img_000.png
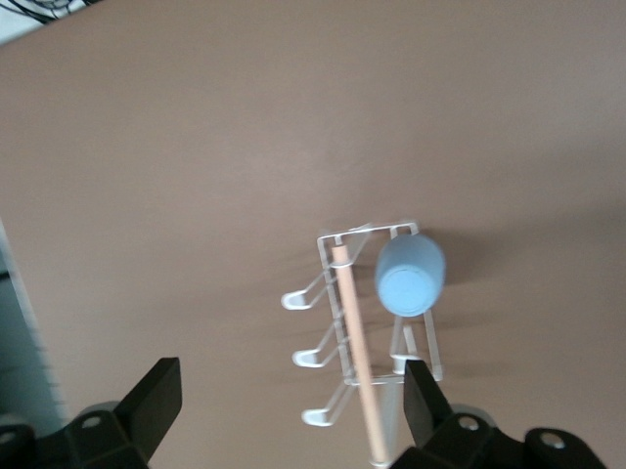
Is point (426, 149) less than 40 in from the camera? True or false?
True
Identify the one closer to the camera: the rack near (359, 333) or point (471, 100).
The rack near (359, 333)
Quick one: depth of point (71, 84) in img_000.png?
23.4 in
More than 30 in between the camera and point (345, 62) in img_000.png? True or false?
False
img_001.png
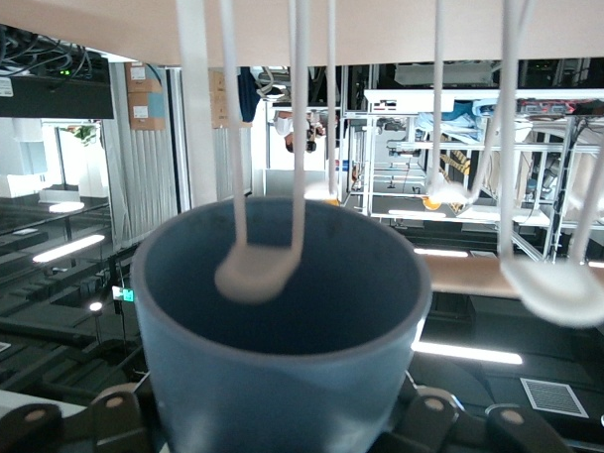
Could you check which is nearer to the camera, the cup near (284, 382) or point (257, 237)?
The cup near (284, 382)
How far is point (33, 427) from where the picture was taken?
3.9 in
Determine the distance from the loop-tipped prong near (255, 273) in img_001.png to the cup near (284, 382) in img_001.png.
1.9 in
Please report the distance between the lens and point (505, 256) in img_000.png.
18.9 in
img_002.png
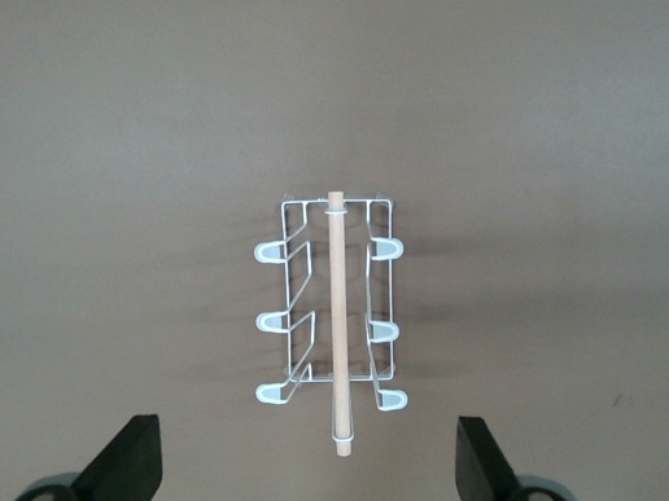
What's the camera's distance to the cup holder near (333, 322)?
17.9 in
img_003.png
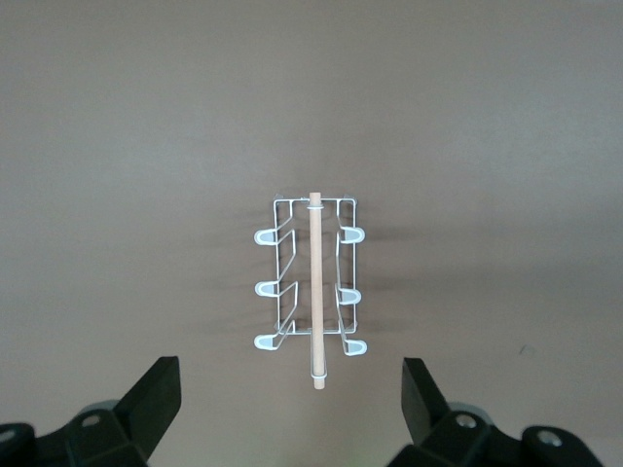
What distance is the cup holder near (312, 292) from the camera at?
18.2 in
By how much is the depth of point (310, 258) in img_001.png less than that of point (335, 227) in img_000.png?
15.4 in
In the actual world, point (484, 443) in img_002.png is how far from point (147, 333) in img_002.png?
22.9 in
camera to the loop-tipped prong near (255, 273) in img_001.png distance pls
5.0 in
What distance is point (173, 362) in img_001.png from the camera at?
3.1 in
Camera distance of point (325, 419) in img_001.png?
3.4 in
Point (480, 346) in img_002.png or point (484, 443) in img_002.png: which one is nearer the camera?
Point (484, 443) in img_002.png
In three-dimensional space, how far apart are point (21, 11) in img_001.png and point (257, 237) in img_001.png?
18.5 in
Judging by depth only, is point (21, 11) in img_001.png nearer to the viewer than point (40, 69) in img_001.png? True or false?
True
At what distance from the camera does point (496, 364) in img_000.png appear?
20.2 in
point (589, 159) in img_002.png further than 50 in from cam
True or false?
False
